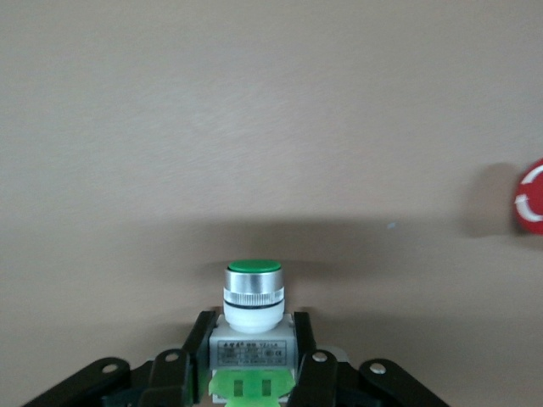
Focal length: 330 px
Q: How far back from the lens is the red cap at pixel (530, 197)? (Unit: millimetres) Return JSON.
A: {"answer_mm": 160}
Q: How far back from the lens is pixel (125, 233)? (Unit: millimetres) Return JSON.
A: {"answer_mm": 162}
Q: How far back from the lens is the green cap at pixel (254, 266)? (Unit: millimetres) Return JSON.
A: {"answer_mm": 147}
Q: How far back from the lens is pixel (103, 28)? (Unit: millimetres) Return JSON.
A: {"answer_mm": 158}
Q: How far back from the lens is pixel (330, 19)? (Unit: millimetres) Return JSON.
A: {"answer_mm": 160}
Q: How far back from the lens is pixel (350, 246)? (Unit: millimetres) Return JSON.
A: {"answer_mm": 165}
